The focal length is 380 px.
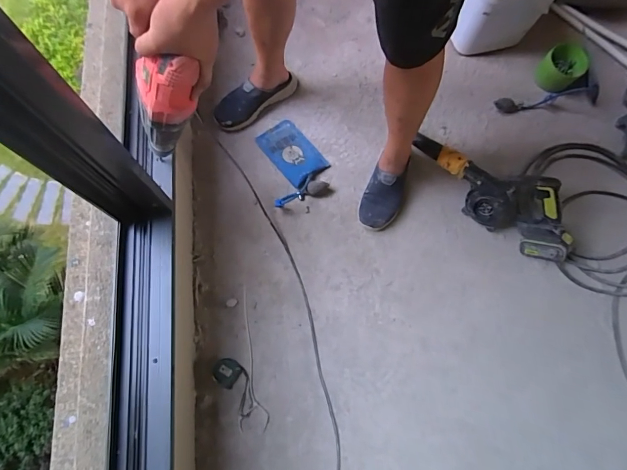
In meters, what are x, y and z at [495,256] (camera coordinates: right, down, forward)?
(0.502, 0.060, 1.065)

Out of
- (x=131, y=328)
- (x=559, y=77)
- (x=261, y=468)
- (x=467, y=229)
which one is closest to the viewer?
(x=131, y=328)

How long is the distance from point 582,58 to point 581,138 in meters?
0.24

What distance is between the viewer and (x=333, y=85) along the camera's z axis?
3.949ft

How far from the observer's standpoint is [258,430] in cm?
91.7

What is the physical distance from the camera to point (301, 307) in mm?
1010

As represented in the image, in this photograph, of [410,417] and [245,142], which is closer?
[410,417]

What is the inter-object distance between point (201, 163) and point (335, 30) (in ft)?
2.08

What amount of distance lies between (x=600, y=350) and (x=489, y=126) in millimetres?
676

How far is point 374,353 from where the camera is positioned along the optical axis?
0.98 metres

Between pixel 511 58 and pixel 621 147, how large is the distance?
427 mm

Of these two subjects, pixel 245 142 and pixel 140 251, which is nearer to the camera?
pixel 140 251

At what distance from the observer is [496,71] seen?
124.1 cm

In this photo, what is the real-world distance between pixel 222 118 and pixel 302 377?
2.496 ft

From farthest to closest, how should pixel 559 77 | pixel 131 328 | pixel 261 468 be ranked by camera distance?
1. pixel 559 77
2. pixel 261 468
3. pixel 131 328

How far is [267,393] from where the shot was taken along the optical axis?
3.099 ft

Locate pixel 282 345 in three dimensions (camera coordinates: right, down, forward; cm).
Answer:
(-8.1, 28.4, 97.9)

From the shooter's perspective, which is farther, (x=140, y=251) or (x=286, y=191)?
(x=286, y=191)

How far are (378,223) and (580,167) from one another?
0.63m

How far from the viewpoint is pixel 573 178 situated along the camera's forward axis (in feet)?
3.70

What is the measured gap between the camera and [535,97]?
1195 mm

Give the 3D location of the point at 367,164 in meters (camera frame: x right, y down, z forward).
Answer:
(0.156, -0.208, 1.122)

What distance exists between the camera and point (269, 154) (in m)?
1.12
